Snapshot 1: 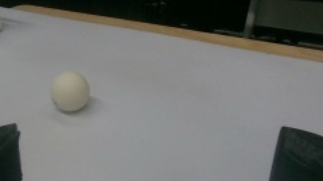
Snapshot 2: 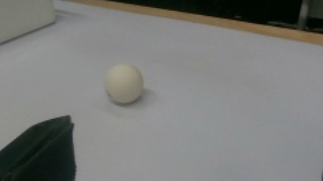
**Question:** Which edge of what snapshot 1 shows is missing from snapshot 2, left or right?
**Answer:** right

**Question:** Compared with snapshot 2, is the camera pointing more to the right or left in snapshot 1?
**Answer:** right

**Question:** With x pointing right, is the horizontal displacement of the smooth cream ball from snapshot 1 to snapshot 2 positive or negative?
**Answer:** positive

